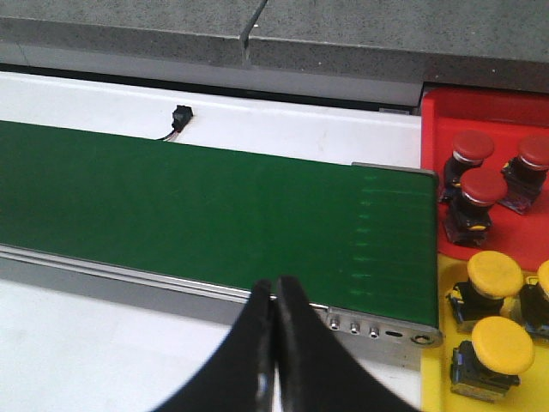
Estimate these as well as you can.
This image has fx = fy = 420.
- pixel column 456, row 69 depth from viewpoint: 19.0 in.
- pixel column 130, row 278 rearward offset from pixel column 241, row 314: 10.0 in.
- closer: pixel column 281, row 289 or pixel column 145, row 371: Pixel column 281, row 289.
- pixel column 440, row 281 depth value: 14.5 in.
